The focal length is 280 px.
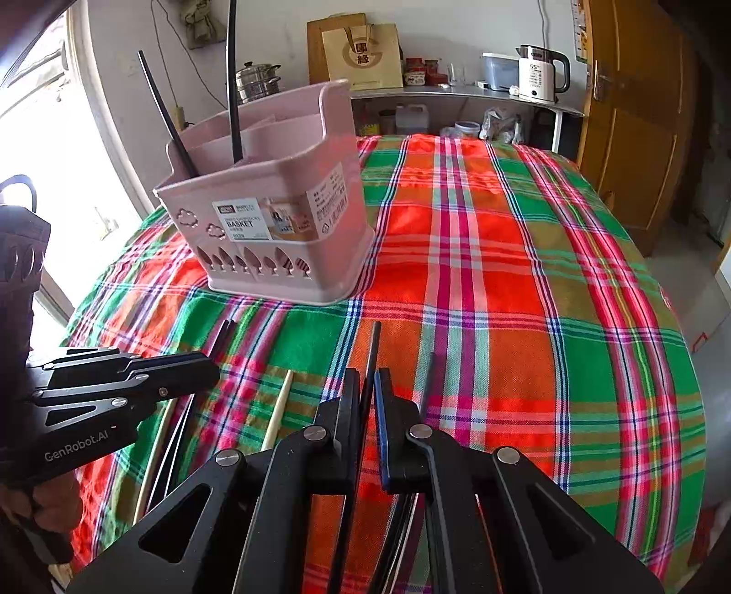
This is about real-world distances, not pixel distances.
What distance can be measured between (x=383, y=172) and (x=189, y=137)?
0.237 m

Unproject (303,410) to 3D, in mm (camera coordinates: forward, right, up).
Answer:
(152, -35, -60)

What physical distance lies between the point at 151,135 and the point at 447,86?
1365 millimetres

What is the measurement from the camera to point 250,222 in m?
0.162

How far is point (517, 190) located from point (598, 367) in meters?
0.228

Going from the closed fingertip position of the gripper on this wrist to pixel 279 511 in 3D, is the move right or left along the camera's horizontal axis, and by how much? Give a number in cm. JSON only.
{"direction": "left", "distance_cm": 2.0}

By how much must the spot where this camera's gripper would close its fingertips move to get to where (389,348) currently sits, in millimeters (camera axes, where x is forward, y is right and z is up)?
(41, 15, 11)

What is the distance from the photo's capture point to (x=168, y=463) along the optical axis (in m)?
0.133

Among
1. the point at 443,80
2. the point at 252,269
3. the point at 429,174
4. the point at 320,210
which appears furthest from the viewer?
the point at 443,80

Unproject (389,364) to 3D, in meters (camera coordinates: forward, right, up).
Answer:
(0.163, 0.015, -0.034)

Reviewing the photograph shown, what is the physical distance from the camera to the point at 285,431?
0.477 ft

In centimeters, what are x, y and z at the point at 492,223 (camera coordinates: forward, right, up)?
(23.5, 12.1, 7.7)

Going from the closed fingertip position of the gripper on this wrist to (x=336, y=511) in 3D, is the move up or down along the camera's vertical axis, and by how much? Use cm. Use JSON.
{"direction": "down", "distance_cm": 6.6}

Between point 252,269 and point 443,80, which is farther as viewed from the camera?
point 443,80

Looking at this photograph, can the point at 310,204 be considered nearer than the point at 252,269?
Yes

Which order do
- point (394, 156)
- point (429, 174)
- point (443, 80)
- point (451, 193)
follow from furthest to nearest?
1. point (443, 80)
2. point (394, 156)
3. point (429, 174)
4. point (451, 193)

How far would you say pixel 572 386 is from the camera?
0.129 metres

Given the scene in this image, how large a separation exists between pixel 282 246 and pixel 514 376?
0.163m

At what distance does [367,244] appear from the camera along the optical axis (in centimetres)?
23.0

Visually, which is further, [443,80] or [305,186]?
[443,80]

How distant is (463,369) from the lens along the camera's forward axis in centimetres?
15.2

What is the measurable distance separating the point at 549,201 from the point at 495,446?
0.278 m

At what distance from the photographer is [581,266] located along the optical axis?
0.185 metres

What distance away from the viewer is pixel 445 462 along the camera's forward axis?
0.066m

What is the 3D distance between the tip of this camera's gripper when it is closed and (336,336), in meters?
0.059

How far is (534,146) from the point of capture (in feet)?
3.368

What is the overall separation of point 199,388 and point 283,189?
0.117 m
